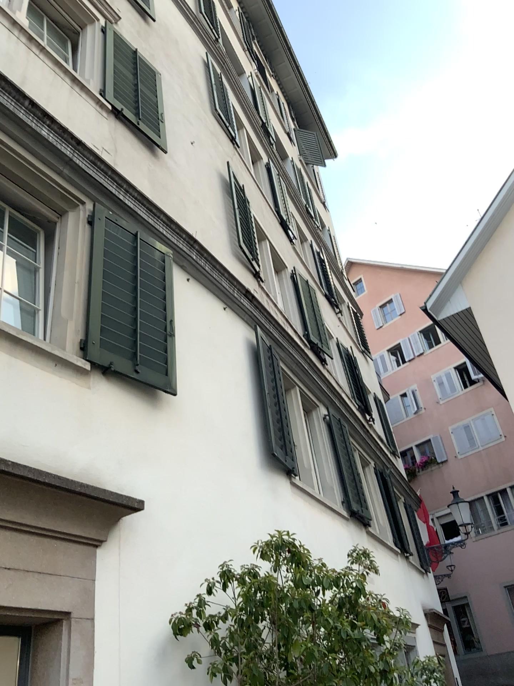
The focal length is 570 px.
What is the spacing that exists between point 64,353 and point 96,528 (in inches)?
40.9

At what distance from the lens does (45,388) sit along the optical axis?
3172 millimetres

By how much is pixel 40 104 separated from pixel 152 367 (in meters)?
2.07

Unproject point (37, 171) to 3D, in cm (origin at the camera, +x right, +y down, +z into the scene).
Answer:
(-150, -116, 391)

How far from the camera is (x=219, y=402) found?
4.78 m

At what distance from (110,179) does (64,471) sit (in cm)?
236

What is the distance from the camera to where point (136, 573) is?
127 inches

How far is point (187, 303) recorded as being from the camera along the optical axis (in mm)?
4867

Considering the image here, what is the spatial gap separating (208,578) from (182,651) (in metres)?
0.54

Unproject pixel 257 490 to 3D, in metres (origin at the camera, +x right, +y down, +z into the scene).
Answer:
(-0.01, 1.27, 4.91)

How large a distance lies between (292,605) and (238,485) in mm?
1627

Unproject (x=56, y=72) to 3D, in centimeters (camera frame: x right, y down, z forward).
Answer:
(-160, -213, 456)

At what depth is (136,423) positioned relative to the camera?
372 centimetres

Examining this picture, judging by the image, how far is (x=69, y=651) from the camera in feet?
8.87

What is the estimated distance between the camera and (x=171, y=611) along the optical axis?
3330 mm

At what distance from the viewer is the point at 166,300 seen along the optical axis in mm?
4473

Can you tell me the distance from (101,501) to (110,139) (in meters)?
3.14

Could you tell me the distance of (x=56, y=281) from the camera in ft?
12.5
